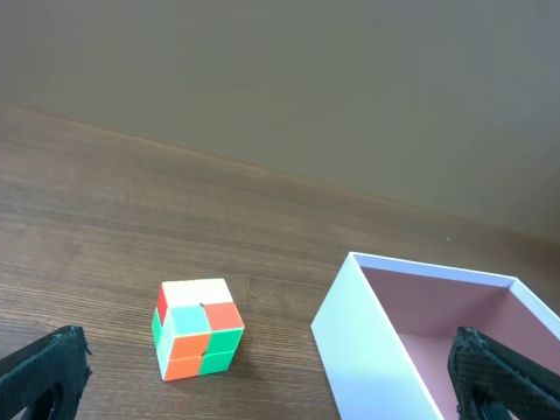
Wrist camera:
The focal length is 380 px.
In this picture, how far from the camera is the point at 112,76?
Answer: It's about 53.1 cm away.
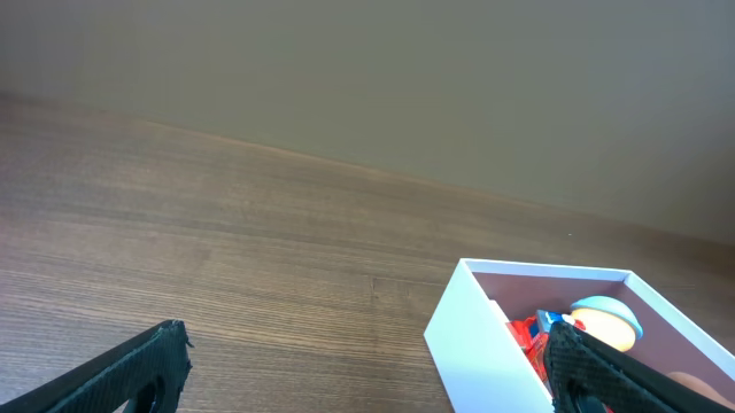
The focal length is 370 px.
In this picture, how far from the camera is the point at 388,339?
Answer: It's about 32.2 cm away.
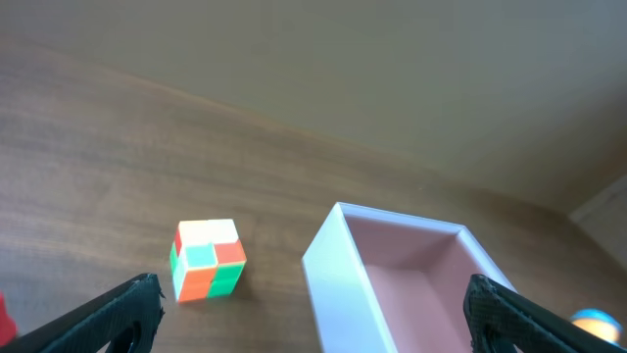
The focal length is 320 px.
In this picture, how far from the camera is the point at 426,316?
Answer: It's about 37.8 cm away.
